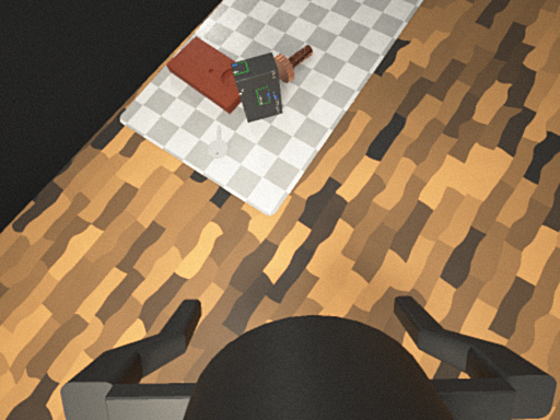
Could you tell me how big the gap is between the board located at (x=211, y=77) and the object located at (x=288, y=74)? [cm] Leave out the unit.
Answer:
3
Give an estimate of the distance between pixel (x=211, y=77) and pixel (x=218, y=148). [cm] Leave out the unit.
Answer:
11
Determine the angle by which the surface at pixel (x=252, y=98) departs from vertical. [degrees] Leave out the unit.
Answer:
0
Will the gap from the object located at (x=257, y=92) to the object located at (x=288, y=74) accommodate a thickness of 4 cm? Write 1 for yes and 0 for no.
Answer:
0
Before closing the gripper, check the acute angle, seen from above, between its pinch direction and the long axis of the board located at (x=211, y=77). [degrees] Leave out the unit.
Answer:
40
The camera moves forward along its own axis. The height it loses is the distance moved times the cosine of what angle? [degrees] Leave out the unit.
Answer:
17
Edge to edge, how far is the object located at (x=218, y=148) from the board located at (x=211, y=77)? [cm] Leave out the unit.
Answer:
2
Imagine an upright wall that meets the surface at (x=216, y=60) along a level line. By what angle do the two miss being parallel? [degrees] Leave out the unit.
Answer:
90
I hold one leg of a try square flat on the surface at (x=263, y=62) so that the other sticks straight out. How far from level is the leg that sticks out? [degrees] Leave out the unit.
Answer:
90
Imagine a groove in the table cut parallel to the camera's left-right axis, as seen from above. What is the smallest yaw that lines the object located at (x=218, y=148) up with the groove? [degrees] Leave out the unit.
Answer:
90
